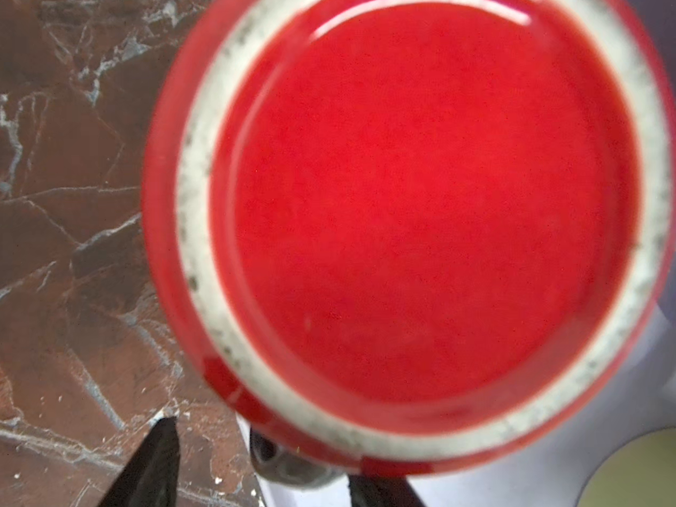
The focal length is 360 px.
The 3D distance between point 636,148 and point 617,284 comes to 0.7 in.
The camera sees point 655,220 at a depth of 2.4 in.
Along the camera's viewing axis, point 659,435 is 6.9 in out.
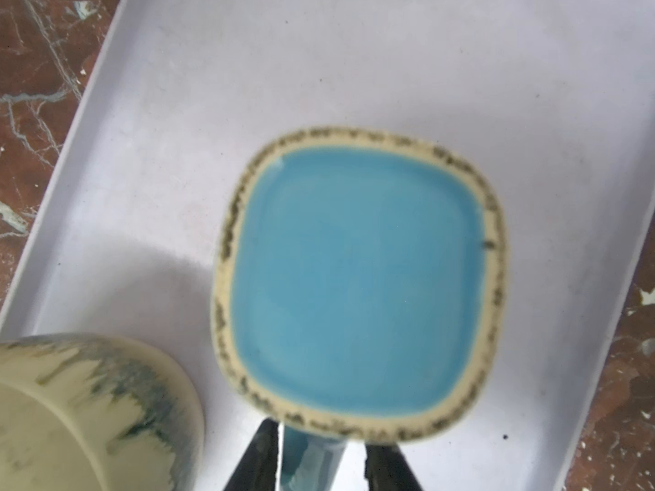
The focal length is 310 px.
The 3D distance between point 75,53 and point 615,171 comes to 11.3 in.
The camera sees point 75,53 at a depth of 6.5 in.
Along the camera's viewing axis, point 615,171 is 6.3 in out.
